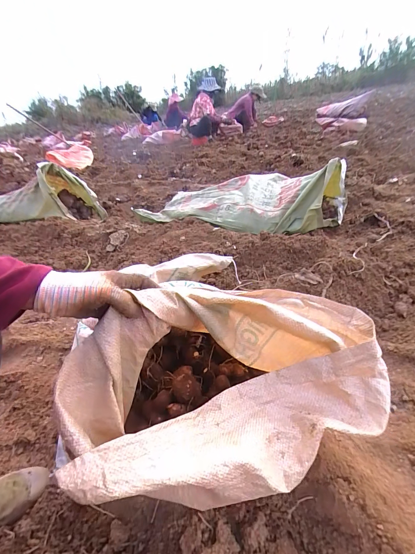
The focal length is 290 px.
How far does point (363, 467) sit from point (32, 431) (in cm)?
66.5

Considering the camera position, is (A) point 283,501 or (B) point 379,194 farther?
(B) point 379,194

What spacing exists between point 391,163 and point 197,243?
5.318 feet

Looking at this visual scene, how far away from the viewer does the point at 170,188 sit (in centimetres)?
216.8

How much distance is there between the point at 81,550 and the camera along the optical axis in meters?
0.470

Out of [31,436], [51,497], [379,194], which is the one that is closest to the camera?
[51,497]

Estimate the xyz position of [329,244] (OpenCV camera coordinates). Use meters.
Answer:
(0.419, -0.112, 1.002)

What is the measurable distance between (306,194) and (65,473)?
1.232m

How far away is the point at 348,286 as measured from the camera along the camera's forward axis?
899 mm

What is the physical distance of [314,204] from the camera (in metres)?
1.209

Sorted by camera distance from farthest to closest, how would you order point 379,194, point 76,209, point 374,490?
point 76,209, point 379,194, point 374,490

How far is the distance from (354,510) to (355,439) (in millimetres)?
137

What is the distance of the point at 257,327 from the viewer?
50.8 centimetres

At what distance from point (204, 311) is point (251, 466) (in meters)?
0.206

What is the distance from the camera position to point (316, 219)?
1242 mm

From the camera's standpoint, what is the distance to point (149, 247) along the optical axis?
129.5 centimetres

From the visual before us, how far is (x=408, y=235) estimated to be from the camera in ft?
3.741

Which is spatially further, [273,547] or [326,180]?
[326,180]

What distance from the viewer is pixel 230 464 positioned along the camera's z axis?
0.354 m

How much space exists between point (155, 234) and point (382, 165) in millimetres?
1635

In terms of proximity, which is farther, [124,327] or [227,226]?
[227,226]

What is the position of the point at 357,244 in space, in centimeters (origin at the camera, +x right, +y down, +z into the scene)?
(53.0, -11.5, 102.7)

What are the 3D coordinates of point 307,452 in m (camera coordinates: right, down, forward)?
(0.128, 0.225, 0.373)
